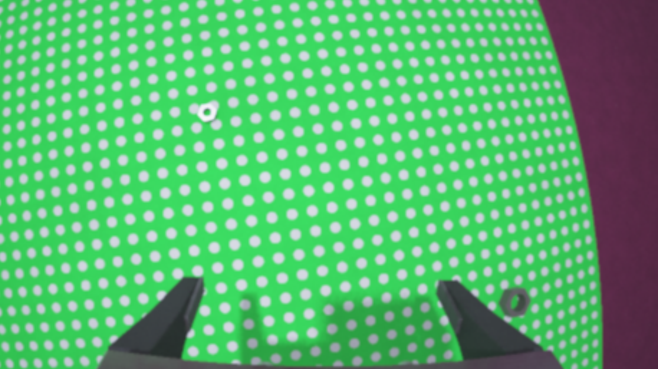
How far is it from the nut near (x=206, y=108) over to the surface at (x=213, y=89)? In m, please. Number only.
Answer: 0.014
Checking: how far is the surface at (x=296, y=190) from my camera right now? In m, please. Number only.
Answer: 0.255
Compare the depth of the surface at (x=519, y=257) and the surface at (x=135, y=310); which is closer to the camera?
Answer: surface at (x=135, y=310)
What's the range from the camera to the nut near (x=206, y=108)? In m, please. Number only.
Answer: 0.248
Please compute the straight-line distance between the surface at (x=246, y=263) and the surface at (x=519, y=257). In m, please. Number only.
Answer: 0.187
